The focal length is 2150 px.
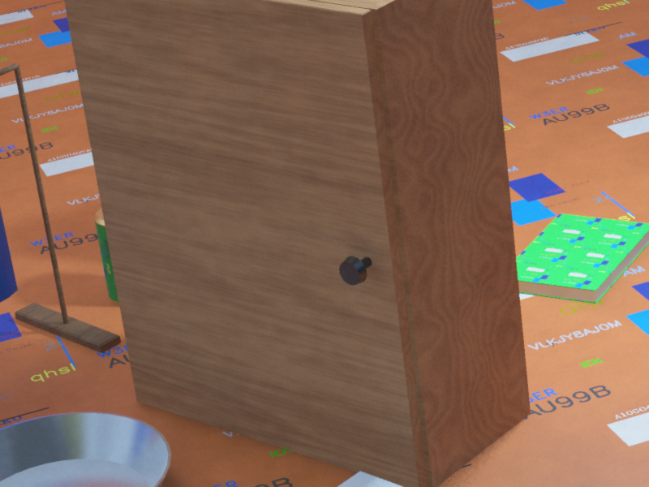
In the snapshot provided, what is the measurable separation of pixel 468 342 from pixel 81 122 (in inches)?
46.21

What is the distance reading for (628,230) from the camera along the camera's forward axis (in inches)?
100.05

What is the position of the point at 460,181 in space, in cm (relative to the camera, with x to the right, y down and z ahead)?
(12.9, -5.9, 204.2)

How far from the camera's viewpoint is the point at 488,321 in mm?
2123

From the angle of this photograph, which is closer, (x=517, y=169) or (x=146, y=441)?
(x=146, y=441)

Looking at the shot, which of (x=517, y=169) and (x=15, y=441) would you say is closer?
(x=15, y=441)

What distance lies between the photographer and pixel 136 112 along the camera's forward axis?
7.023 ft

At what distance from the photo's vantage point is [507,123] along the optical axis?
9.614 feet

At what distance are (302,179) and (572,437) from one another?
0.395 m

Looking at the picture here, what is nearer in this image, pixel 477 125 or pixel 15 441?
pixel 477 125

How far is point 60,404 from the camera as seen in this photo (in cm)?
235.6

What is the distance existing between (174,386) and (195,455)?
0.310 feet

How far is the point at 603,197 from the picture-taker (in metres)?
2.674

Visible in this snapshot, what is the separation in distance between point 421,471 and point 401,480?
0.087 ft

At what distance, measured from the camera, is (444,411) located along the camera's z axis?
82.43 inches

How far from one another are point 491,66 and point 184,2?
0.974 feet

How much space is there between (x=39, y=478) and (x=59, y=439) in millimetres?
51

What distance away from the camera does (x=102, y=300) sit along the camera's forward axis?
2582mm

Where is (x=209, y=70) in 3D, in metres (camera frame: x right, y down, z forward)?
(-0.109, -0.165, 2.046)

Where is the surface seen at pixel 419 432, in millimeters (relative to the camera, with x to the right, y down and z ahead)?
(92, 182, 2077)

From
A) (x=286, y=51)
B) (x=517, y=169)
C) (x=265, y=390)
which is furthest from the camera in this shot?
(x=517, y=169)

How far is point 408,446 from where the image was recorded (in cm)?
207.9

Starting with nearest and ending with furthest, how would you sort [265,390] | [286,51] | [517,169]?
[286,51] → [265,390] → [517,169]
